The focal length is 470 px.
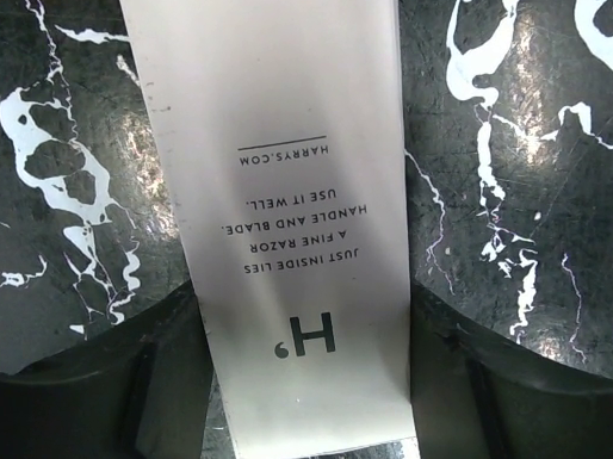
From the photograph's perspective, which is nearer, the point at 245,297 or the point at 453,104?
the point at 245,297

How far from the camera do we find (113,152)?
13.9 centimetres

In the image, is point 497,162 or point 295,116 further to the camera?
point 497,162

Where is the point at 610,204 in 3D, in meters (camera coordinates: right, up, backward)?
(0.101, 0.008, -0.151)

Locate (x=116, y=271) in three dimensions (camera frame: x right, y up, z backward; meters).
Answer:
(-0.062, -0.014, -0.153)

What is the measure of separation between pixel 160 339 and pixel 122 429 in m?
0.021

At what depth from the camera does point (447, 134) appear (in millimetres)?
141

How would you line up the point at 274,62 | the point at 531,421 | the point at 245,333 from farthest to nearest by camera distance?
the point at 245,333 > the point at 274,62 > the point at 531,421

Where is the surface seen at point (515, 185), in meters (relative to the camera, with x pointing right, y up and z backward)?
(0.068, 0.014, -0.147)

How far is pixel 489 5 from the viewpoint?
0.423ft

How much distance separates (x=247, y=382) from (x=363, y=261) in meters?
0.046

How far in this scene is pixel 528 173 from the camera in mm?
146

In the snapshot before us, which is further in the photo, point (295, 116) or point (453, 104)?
point (453, 104)

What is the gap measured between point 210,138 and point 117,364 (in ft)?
0.164

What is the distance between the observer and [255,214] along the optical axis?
0.356 feet

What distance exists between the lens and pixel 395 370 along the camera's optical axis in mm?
127

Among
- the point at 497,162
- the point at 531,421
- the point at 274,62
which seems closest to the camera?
the point at 531,421

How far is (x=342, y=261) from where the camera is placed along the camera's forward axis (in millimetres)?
114

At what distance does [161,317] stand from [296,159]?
47mm

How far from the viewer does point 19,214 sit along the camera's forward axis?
145 millimetres

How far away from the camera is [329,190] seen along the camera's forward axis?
0.354ft

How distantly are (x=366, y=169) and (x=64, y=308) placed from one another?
11.4cm
